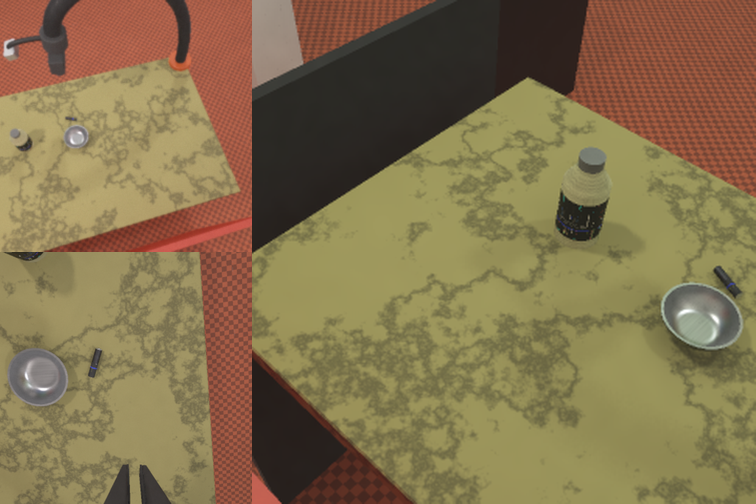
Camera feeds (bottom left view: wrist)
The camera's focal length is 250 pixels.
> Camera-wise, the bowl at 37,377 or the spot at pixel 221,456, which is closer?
I'd say the bowl at 37,377.
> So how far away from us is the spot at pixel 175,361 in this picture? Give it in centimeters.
Roughly 38cm from the viewpoint.
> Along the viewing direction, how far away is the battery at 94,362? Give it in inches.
Its depth is about 15in.
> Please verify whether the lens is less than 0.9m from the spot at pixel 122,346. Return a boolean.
true
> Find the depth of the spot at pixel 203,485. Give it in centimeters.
About 45cm.
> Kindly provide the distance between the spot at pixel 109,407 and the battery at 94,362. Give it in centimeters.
Looks like 8cm.
